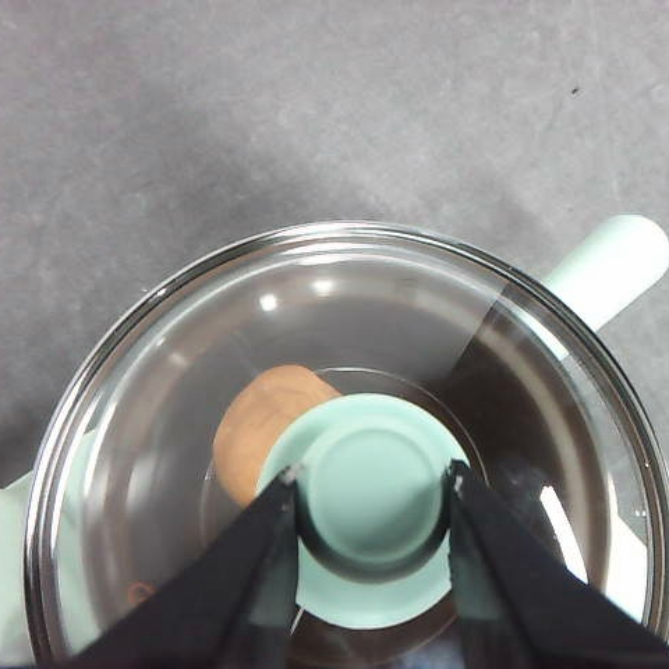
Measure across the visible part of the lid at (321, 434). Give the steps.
True size: about 15.7 cm
Edge pixels: (43, 447), (646, 421)
Size in the image = sqrt((646 - 43)^2 + (447 - 421)^2) = 604 px
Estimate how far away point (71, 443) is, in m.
0.161
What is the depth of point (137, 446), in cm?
17.2
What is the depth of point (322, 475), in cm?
11.3
